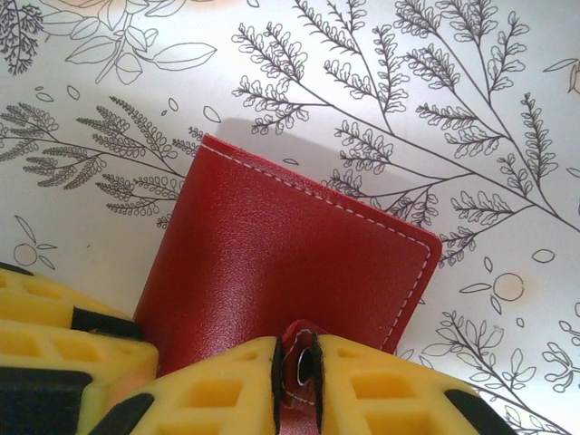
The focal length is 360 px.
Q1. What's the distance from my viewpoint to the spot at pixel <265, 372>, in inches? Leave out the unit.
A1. 2.7

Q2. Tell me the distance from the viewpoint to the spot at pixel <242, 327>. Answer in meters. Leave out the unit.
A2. 0.098

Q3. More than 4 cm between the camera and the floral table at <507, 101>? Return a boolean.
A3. true

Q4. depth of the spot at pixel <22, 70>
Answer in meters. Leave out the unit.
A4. 0.117

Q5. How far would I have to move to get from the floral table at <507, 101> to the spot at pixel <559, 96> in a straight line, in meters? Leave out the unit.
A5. 0.015

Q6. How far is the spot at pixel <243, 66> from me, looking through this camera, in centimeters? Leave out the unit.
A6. 11.1

